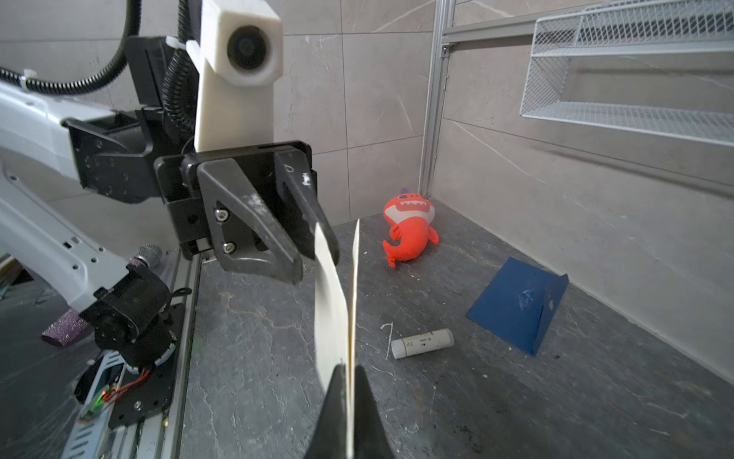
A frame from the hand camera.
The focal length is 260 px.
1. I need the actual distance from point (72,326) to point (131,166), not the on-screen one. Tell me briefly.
About 448 millimetres, straight-line.
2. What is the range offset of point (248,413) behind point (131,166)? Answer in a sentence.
Point (248,413) is farther by 139 millimetres.
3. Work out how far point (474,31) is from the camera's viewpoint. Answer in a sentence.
I'd estimate 598 millimetres.
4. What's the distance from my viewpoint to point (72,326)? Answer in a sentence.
It's 455 millimetres away.
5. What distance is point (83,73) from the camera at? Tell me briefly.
Looks like 487 millimetres.
